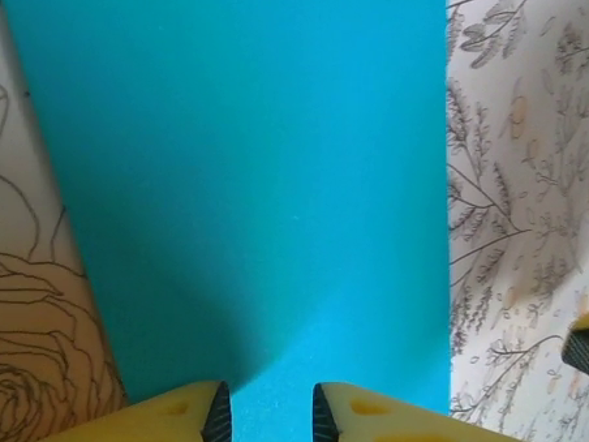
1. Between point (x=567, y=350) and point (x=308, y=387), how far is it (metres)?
0.119 metres
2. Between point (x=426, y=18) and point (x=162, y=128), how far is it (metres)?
0.075 metres
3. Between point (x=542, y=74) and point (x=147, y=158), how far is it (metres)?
0.148 metres
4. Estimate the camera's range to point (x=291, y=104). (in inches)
3.8 inches
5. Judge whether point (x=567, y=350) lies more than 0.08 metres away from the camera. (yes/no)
yes
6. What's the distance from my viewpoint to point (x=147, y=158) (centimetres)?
7.7 centimetres
